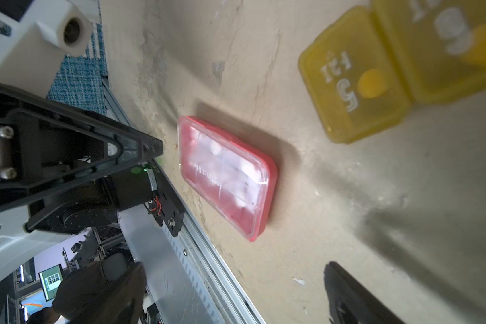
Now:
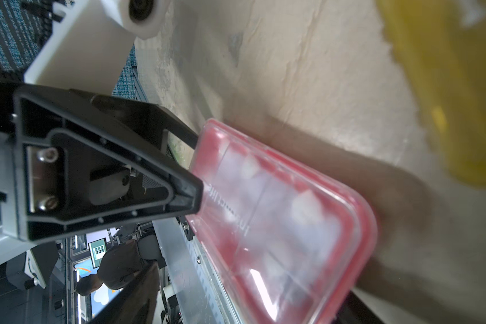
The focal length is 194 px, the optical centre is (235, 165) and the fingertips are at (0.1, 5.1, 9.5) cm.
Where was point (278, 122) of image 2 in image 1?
[253, 124]
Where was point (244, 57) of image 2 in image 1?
[226, 79]
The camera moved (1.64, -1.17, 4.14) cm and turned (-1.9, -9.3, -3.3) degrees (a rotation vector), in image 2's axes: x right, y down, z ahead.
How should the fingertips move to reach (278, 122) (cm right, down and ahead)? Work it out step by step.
Match in image 1: (253, 124)
Lens distortion: small, but non-square pixels can throw off triangulation
Depth: about 9.9 cm
Right of the camera = (x - centre x) * depth / focal length = (278 - 235) * 9.9 / 194 = 2.2 cm
Down from the camera = (y - centre y) * depth / focal length = (122 - 165) * 9.9 / 194 = -2.2 cm
Offset = (right, down, depth) - fingertips = (2.2, -2.2, 9.9) - (0.1, 5.1, 9.5) = (2.1, -7.3, 0.4) cm
Would closing now pinch that exact spot? no
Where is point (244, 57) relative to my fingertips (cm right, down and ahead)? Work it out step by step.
Match in image 1: (226, 79)
Lens distortion: small
Corrected for the turn = (226, 79) rotated by (1.9, 9.3, 3.3) degrees = (263, 71)
Disparity in x = 263 - 244 = 19 px
Pixels from centre = 263 - 235 = 28 px
Depth = (focal length * move right - pixels from centre * move ahead) / disparity = (194 * 1.64 - 28 * 4.14) / 19 = (318.16 - 115.92) / 19 = 202.24 / 19 = 10.6 cm
Right of the camera: about 0.5 cm
Down from the camera: about -5.5 cm
Offset = (right, down, depth) - fingertips = (0.5, -5.5, 10.6) - (0.1, 5.1, 9.5) = (0.4, -10.6, 1.1) cm
Would closing now pinch that exact spot? no
